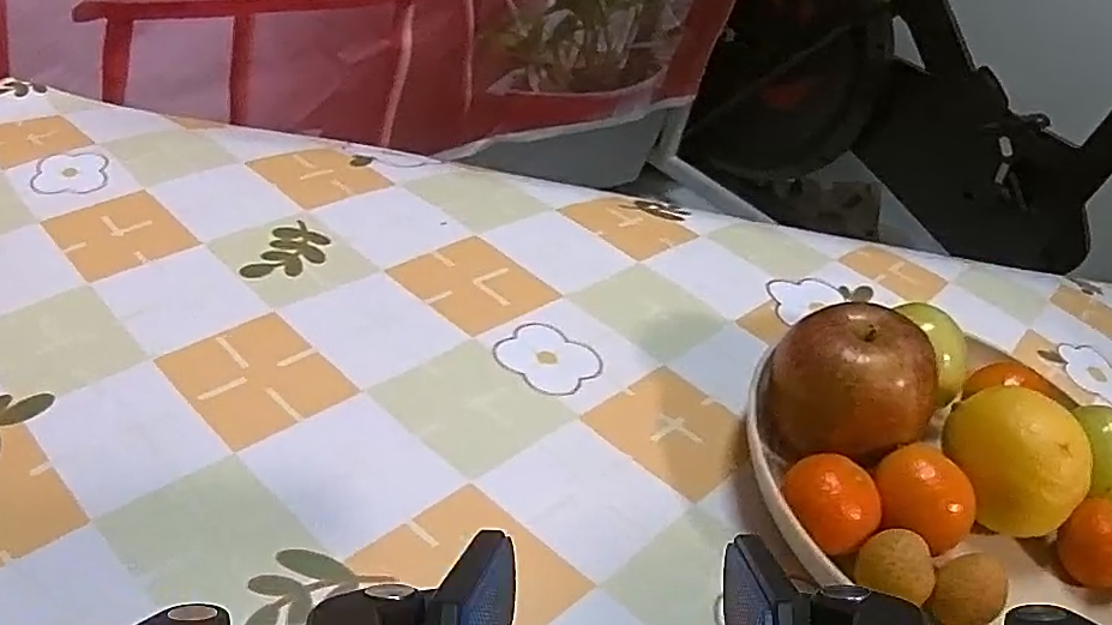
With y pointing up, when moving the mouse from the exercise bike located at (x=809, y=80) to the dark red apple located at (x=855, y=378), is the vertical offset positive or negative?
Negative.
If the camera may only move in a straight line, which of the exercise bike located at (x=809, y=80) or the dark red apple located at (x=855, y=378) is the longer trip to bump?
The exercise bike.
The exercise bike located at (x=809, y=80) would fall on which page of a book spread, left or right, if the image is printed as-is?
Right.
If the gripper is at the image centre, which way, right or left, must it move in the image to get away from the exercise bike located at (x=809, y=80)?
Left.
